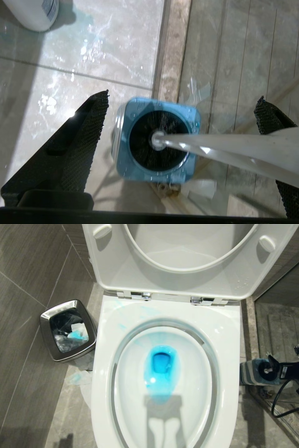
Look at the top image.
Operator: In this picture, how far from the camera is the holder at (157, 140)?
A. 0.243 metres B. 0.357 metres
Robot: A
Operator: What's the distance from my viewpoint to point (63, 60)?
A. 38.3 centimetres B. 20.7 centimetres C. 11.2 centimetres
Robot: A
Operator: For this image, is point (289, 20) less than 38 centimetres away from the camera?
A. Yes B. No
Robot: B
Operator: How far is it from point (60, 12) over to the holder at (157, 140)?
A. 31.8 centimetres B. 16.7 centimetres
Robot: A
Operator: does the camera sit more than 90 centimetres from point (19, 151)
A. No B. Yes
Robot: A
